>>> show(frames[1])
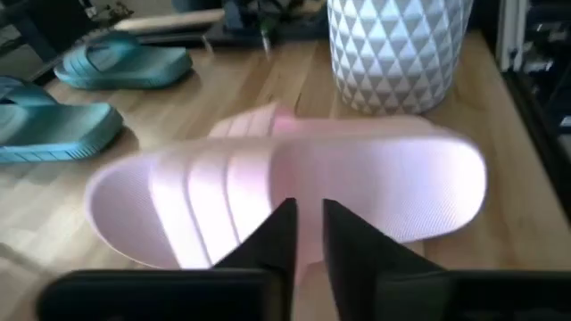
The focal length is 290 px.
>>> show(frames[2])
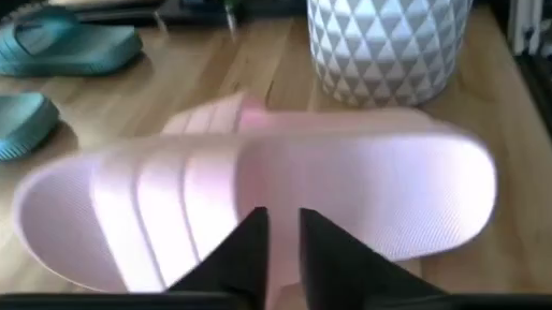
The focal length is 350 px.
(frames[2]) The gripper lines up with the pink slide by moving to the left.
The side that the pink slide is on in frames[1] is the left.
